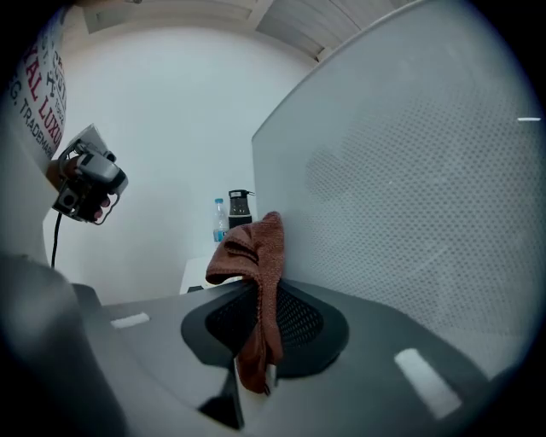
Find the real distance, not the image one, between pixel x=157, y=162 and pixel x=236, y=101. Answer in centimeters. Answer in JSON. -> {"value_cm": 50.2}
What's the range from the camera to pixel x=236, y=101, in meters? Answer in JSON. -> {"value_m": 0.538}
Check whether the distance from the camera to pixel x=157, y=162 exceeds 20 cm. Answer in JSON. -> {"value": true}
